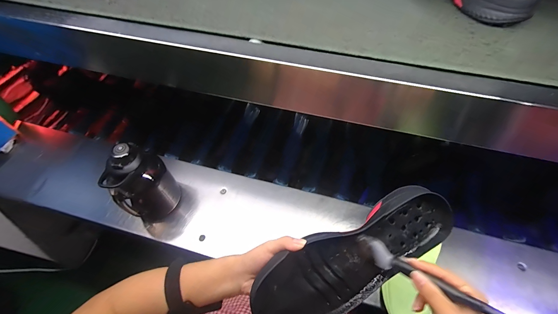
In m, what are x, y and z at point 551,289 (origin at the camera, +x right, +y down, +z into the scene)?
(0.629, 0.306, 0.571)

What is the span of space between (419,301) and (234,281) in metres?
0.244

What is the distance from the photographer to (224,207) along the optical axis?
694mm

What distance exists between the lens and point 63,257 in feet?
3.698

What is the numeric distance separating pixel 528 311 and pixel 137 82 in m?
1.425

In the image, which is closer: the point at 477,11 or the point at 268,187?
the point at 477,11

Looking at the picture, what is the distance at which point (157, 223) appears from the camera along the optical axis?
675 millimetres

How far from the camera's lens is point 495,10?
0.433 metres

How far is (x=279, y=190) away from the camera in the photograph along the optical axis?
715mm

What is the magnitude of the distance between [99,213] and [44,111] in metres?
0.668

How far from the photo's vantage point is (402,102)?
0.589m

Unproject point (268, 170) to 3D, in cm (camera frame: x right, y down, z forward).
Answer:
(-3.4, 4.2, 80.5)

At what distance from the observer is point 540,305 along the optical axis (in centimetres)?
55.9

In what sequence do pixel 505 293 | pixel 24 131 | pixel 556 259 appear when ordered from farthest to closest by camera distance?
pixel 24 131
pixel 556 259
pixel 505 293

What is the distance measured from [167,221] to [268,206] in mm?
279

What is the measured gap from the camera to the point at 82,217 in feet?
2.280

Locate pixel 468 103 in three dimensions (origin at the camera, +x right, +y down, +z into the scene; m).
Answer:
(0.507, -0.142, 0.665)

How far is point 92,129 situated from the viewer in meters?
1.059

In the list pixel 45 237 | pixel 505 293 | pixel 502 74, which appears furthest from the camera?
pixel 45 237

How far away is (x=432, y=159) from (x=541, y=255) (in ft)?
1.175

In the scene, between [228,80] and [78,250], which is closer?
[228,80]

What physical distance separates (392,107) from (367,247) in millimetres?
371

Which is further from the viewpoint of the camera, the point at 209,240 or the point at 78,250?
the point at 78,250
